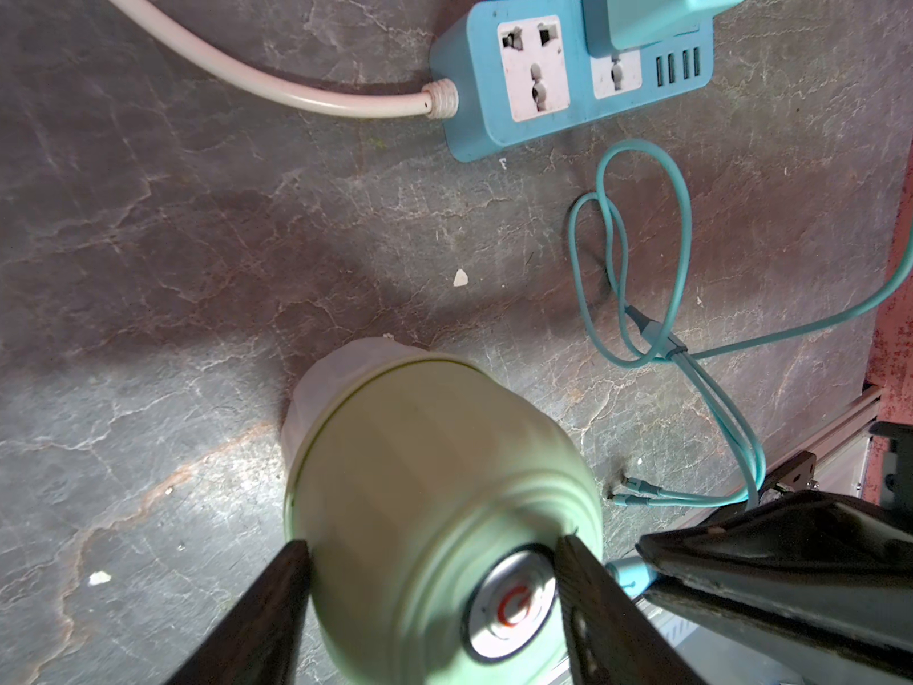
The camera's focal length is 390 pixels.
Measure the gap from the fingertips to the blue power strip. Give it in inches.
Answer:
6.5 inches
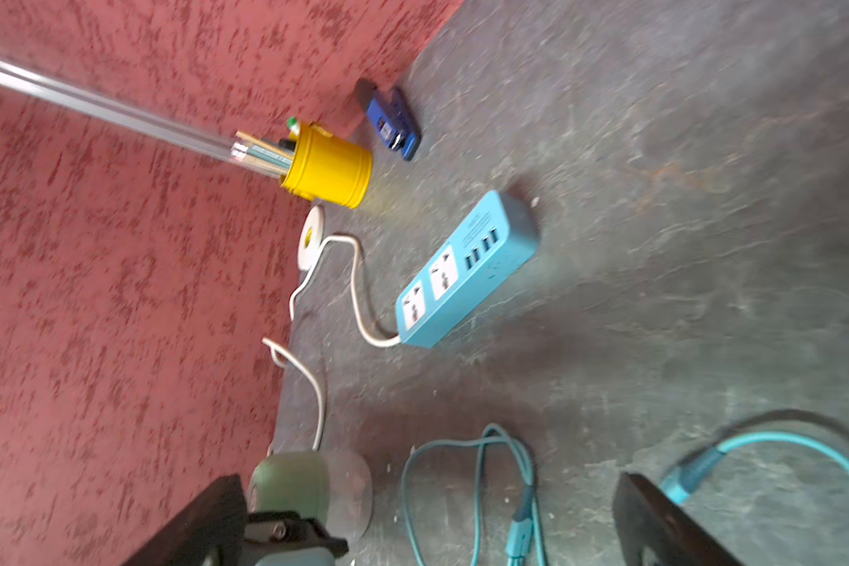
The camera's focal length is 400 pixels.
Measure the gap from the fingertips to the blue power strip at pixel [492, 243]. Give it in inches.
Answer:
8.7 inches
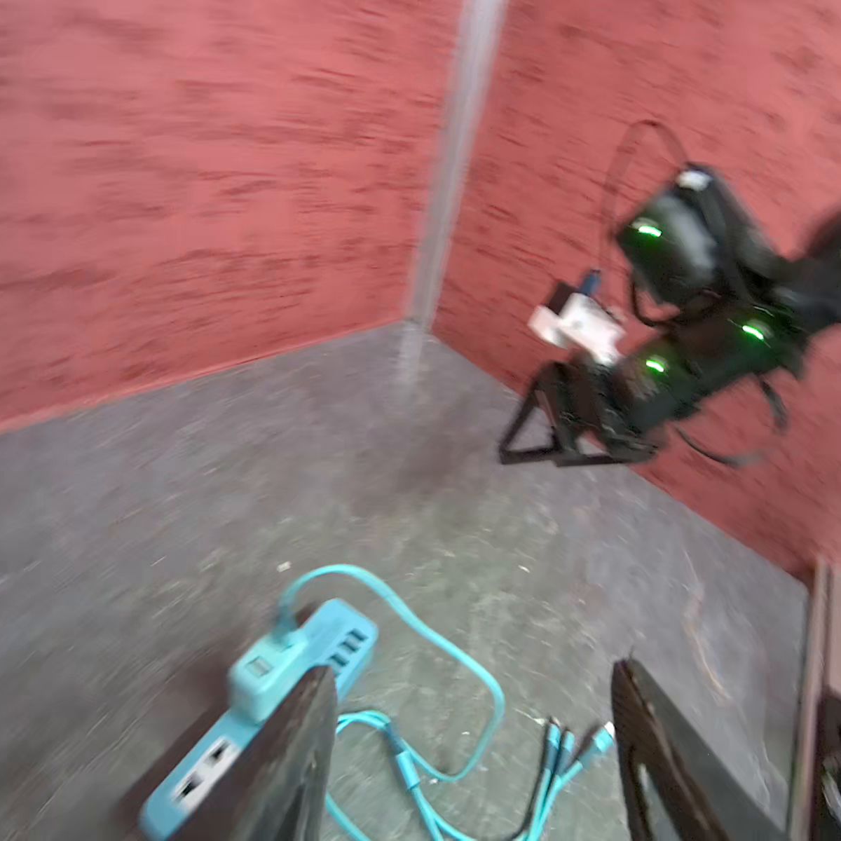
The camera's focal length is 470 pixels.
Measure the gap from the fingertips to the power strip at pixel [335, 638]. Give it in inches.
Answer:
11.7 inches
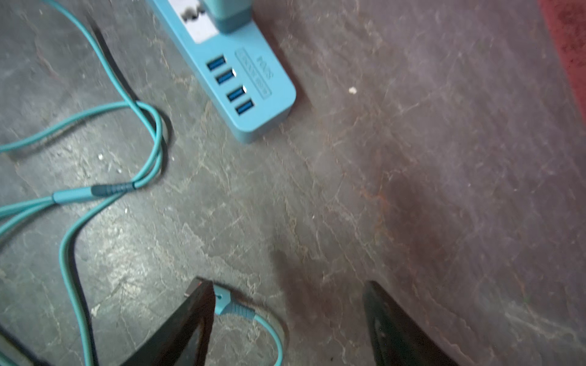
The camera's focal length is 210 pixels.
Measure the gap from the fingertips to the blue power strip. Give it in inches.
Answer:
4.9 inches
